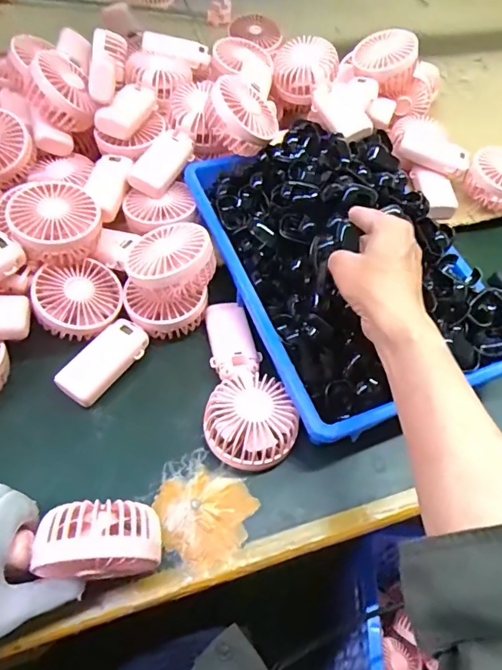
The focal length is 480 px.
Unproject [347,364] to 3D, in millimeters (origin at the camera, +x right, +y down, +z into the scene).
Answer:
(93, 29, 453)

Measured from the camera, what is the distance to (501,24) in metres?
1.023

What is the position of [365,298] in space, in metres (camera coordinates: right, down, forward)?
(0.086, -0.027, 0.356)

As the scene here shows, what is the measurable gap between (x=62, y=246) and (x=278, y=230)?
0.733 ft

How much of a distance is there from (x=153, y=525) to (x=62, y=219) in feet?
1.013

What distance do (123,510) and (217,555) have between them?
10.1cm

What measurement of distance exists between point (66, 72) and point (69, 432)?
417 millimetres

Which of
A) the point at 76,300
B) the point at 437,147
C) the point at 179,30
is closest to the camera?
the point at 76,300

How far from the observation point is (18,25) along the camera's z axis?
0.855 meters

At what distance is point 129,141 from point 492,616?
0.576 meters

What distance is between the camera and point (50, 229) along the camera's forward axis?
482 mm

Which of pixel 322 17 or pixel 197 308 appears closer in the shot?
pixel 197 308

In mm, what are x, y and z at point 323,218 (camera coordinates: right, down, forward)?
(75, -121, 495)

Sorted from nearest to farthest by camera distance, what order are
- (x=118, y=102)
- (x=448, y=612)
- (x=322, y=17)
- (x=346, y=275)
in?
(x=448, y=612)
(x=346, y=275)
(x=118, y=102)
(x=322, y=17)

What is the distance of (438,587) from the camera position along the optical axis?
0.243 meters

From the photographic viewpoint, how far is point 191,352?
50.4cm

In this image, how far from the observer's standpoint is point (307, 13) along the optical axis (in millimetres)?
1000

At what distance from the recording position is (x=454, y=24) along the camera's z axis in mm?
1015

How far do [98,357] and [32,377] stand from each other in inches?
2.71

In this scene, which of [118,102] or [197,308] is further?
[118,102]

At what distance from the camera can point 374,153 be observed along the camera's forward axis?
555 mm

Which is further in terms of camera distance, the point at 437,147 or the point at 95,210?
the point at 437,147

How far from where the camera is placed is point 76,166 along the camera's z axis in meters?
0.609
